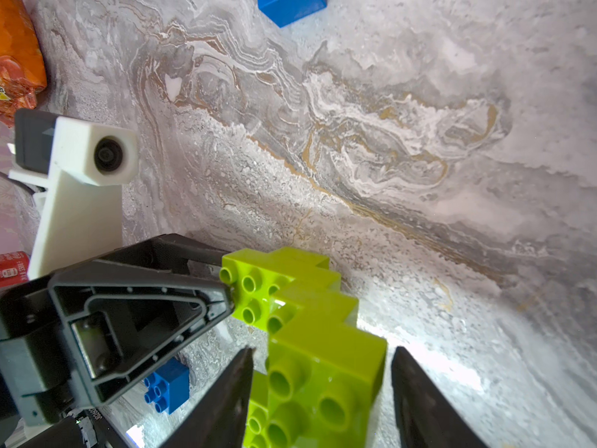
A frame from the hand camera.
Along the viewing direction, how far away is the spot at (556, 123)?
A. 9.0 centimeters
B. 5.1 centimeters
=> A
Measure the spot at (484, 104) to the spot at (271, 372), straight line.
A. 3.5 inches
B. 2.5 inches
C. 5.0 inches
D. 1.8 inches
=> C
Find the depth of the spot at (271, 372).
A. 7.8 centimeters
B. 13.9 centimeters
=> A
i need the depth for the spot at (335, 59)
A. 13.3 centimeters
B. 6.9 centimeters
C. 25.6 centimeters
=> A
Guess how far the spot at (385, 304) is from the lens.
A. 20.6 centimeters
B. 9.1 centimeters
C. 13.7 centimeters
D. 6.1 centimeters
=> C
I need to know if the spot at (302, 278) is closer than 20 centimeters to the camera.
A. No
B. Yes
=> B
